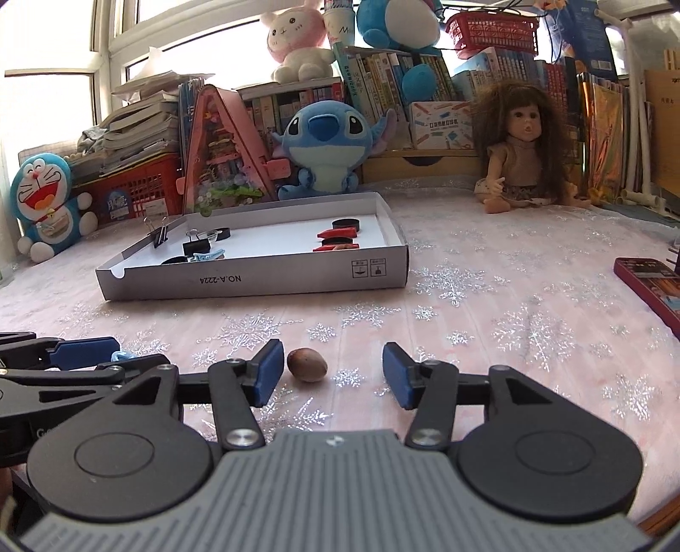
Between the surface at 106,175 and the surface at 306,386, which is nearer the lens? the surface at 306,386
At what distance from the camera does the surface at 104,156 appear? 53.6 cm
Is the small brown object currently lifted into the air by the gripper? No, the small brown object is resting on the tabletop.
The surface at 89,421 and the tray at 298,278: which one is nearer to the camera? the surface at 89,421
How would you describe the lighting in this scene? Bright daylight from windows behind
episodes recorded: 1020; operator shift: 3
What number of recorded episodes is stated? 1020 episodes
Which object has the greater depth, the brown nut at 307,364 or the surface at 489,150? the surface at 489,150
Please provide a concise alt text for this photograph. A gripper with blue-tipped fingers is positioned near a small brown object on a snowflake-patterned surface, with toys and books behind.
